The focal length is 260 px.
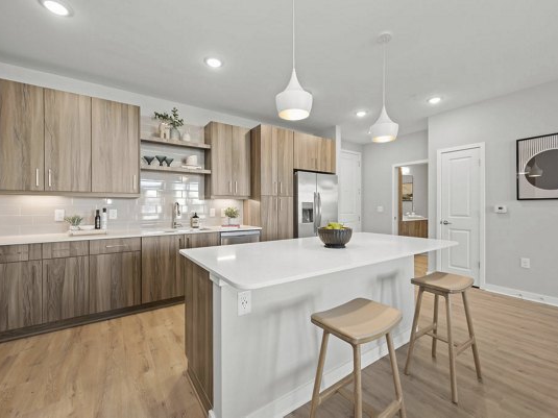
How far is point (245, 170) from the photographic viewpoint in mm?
4019

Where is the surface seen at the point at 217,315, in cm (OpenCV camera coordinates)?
(-31, 54, 135)

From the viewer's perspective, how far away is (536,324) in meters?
2.54

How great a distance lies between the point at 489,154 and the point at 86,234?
203 inches

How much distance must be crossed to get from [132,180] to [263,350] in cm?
259

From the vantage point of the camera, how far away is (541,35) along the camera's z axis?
220 cm

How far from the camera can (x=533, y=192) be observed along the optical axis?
317 cm

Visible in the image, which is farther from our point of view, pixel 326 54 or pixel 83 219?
pixel 83 219

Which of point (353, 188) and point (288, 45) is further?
point (353, 188)

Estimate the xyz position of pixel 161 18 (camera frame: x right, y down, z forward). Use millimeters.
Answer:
(-919, -1494, 2075)

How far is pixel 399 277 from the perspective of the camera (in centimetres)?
229

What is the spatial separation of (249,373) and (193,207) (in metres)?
2.81

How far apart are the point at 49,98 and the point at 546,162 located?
556 centimetres

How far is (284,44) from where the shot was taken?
239cm

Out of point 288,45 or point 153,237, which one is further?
point 153,237

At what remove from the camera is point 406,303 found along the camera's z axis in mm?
2342

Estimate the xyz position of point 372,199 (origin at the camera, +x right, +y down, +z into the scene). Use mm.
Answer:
(2117, -210, 5819)

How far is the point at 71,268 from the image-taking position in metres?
2.61

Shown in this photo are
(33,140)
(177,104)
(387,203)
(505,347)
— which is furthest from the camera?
(387,203)

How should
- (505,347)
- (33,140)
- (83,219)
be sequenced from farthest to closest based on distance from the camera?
(83,219), (33,140), (505,347)

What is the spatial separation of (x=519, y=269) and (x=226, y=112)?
15.2 ft

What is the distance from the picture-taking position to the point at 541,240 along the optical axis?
313 centimetres

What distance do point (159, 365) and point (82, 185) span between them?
2.06 meters
